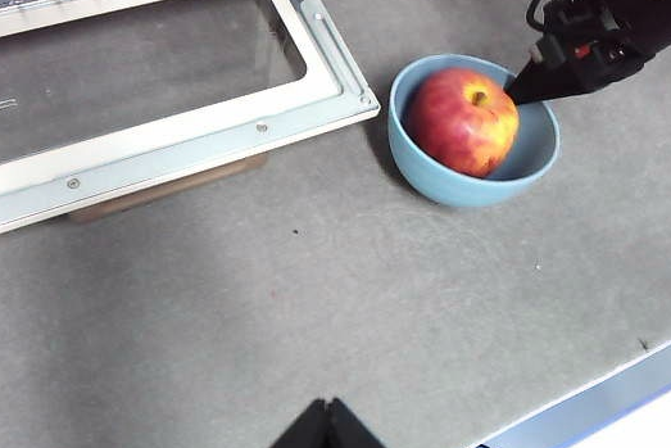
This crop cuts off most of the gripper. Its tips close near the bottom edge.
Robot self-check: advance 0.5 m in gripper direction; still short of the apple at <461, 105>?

no

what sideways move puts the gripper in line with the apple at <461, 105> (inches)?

3.5 in right

